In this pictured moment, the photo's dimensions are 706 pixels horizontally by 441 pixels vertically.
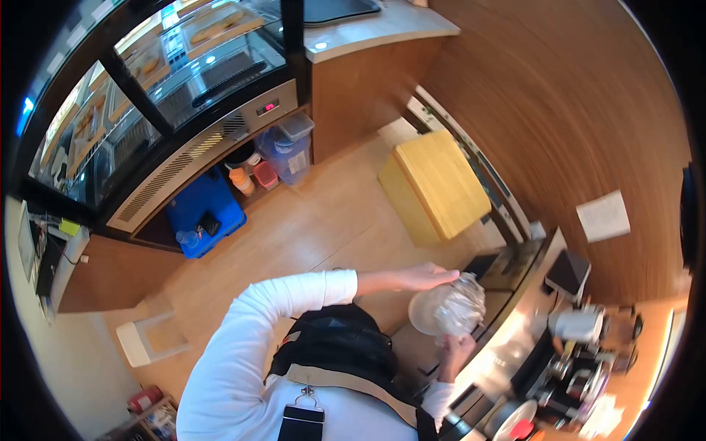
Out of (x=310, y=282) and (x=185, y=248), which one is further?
(x=185, y=248)

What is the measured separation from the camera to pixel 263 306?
0.290m

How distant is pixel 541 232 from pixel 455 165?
0.646 metres

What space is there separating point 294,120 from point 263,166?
386mm

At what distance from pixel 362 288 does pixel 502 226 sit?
4.300 feet

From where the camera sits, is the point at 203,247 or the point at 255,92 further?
the point at 203,247

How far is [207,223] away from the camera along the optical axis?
999 millimetres

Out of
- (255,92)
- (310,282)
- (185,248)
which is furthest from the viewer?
(185,248)

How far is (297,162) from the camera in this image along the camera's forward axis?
98.8 cm

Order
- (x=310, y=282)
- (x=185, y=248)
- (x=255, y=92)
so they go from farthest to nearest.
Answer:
(x=185, y=248), (x=255, y=92), (x=310, y=282)

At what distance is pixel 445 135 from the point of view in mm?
1162

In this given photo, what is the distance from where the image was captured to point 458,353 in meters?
0.357

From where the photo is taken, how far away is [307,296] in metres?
0.332

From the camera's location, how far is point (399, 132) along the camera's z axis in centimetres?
150.0

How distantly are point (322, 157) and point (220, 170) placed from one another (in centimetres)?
56.3

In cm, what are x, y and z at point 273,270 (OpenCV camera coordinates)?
(-47.4, 31.1, 127.7)

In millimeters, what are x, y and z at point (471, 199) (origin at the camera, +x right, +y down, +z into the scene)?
(632, -105, 1081)

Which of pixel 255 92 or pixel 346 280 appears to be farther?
pixel 255 92

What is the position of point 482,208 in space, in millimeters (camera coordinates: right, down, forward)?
(702, -58, 1085)

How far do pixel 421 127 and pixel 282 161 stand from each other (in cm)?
94.1

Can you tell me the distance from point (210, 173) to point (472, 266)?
2.112m

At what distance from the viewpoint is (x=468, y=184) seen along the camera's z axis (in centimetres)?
108.9

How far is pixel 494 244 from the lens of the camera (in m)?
1.454
